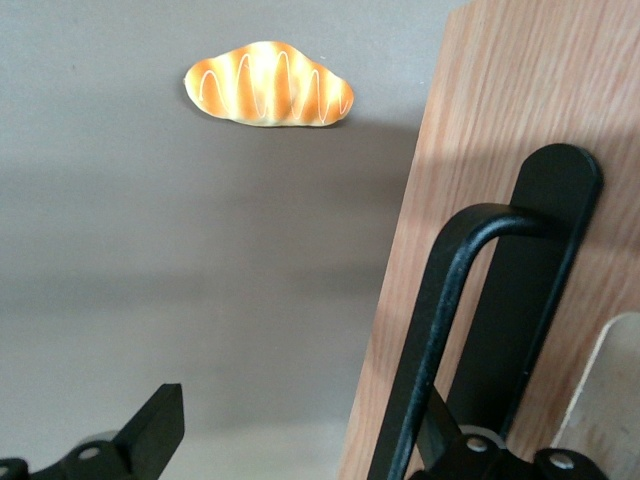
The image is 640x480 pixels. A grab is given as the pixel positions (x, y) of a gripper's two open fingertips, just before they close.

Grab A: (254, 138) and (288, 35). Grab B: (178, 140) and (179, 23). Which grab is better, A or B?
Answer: A

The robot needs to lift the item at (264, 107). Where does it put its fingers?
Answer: [[270, 28], [273, 139]]

